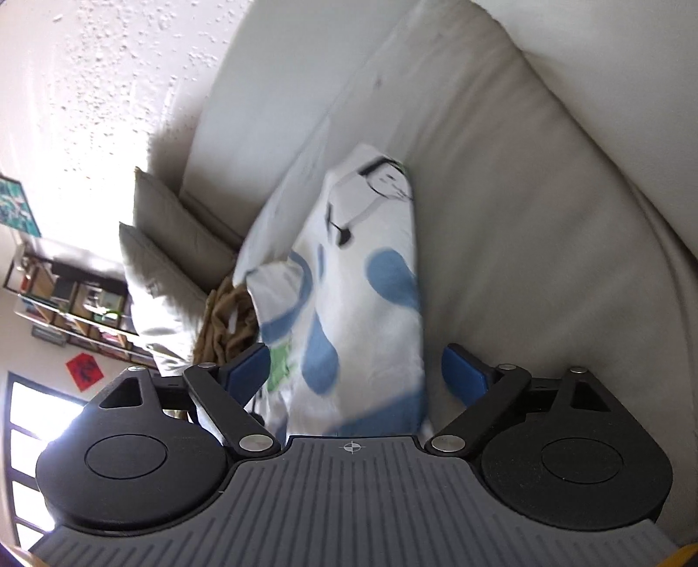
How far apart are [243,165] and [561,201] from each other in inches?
29.16

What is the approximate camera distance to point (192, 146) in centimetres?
72.6

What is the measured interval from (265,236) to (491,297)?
52.3cm

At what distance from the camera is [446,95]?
7.97 inches

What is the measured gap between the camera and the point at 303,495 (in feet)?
0.144

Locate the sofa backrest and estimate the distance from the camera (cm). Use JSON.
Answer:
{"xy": [280, 98], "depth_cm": 55.2}

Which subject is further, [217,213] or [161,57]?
[217,213]

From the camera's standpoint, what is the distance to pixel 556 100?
0.124 meters

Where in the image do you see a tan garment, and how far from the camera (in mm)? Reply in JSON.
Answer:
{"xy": [227, 318], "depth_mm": 444}

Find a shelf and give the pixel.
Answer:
(65, 297)

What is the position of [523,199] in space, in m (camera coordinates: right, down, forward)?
(0.068, -0.033, 0.120)

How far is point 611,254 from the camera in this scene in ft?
0.272

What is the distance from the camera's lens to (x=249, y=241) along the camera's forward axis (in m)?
0.717

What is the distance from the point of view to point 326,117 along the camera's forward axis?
1.588 feet

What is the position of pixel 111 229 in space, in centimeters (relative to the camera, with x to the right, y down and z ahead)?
(-110.4, -22.4, 114.4)

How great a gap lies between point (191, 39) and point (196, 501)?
2.767 ft

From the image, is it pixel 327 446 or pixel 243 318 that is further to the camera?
pixel 243 318

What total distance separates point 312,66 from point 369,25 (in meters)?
0.133

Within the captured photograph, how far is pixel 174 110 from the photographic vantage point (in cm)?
69.9

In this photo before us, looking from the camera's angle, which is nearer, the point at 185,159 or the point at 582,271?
the point at 582,271
